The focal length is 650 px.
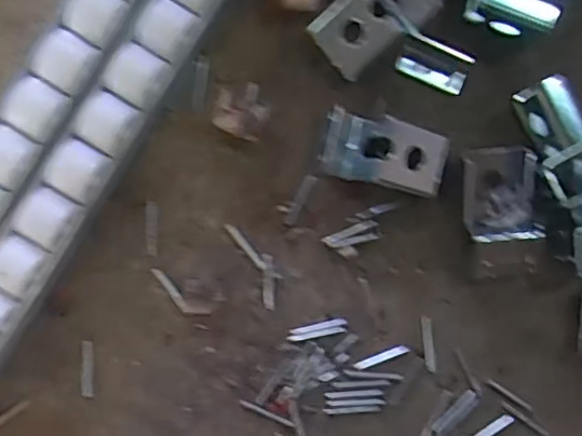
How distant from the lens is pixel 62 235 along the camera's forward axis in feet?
1.34

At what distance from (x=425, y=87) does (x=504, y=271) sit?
0.14m

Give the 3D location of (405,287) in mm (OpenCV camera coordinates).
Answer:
(80, 49, 455)

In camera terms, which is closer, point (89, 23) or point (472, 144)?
point (89, 23)

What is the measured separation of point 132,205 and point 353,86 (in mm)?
173

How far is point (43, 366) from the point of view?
0.44 metres

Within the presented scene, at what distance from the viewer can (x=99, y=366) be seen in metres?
0.44

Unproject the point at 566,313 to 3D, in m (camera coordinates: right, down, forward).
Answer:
(0.191, 0.066, 0.450)

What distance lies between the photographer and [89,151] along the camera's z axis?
0.41 meters

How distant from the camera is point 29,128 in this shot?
409 mm

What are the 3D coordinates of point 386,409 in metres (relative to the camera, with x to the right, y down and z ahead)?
(0.066, 0.132, 0.450)

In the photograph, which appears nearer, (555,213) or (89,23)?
(89,23)

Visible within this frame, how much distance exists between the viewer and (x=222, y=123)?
17.18 inches

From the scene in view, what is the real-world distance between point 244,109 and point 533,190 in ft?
0.65

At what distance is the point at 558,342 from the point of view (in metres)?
0.45

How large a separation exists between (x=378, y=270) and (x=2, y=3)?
1.038 feet

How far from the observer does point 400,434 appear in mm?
451

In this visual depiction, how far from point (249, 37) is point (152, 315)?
0.668 ft

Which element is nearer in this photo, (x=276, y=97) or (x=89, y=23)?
(x=89, y=23)

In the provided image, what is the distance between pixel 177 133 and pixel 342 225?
13.0 cm

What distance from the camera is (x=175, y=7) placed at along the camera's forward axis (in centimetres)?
41.0
